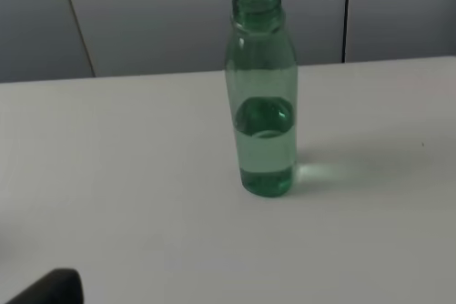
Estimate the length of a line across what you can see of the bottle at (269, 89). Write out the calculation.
Physical span ≈ 6.3 cm
Opposite edges: (228, 89), (297, 89)
Span in the image = 297 − 228 = 69 px
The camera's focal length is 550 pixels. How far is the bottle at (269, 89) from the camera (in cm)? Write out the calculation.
Depth = focal length × physical span ÷ span in the image = 550 × 6.3 ÷ 69 = 50.2 cm
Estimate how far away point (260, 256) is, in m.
0.534
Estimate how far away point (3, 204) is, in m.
0.587
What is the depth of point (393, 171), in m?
0.616
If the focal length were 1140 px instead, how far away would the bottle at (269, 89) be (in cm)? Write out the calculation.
Depth = focal length × physical span ÷ span in the image = 1140 × 6.3 ÷ 69 = 104.1 cm
